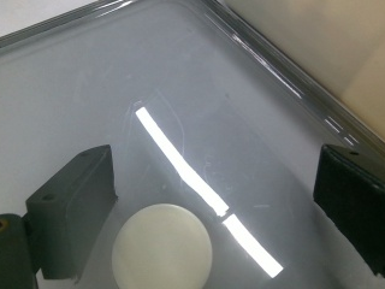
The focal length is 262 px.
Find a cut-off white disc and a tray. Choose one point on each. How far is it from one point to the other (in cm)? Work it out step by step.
Cut-off white disc: at (161, 247), depth ≈ 9.4 cm
Tray: at (57, 90), depth ≈ 13.5 cm
Difference in the image plane ≈ 8.8 cm
Depth difference = 13.5 − 9.4 = 4.1 cm
Distance = √(difference in the image plane² + depth difference²) = √(8.8² + 4.1²) = 9.7 cm
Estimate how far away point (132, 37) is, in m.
0.154
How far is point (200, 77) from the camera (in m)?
0.139
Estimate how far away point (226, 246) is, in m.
0.098
